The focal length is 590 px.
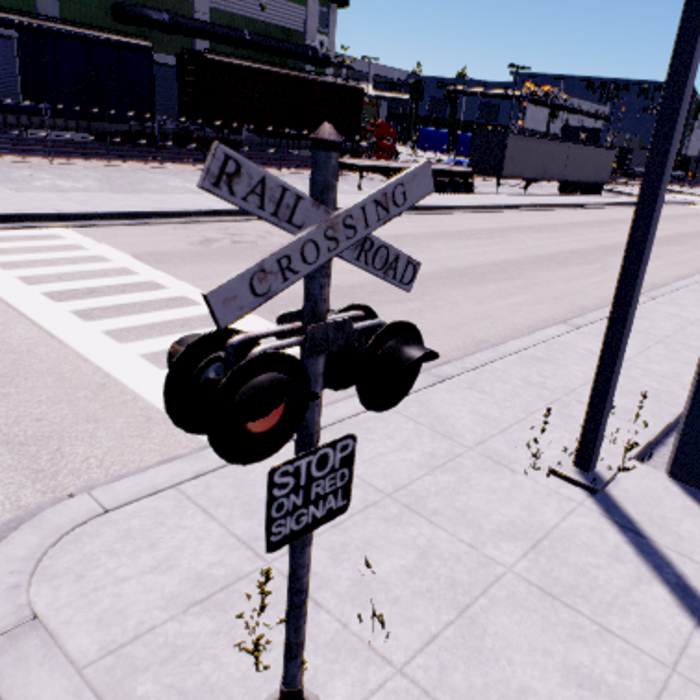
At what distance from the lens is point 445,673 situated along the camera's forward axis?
3529mm

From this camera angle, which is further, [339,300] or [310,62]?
[310,62]

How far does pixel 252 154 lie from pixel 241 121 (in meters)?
4.12

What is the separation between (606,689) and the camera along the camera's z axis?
11.2ft

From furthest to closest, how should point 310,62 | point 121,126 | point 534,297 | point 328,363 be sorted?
point 310,62, point 121,126, point 534,297, point 328,363

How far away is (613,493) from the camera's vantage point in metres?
5.38

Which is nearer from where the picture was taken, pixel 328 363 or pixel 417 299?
pixel 328 363

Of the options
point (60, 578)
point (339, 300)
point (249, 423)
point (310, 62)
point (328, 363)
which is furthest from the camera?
point (310, 62)

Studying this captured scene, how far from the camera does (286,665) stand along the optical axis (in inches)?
118

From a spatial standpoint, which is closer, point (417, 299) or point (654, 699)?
point (654, 699)

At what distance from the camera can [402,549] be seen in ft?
14.9

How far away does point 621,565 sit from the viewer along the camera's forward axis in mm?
4436

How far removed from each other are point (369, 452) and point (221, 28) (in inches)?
1410

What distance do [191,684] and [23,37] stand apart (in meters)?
32.7

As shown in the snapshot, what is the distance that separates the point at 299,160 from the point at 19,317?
30.8m

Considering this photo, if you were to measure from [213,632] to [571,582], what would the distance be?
2.51 meters

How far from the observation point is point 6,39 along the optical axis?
30.7m

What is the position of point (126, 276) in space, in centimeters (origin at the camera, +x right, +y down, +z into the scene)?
(-400, -137, 1175)

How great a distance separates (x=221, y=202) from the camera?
1940 cm

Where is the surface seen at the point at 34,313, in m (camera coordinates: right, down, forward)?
(-4.51, -0.54, 9.54)

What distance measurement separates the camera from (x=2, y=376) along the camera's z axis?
752 cm

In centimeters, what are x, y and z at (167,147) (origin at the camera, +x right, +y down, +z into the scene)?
(-961, -1111, 3425)

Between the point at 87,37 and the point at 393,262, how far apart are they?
30.5 meters
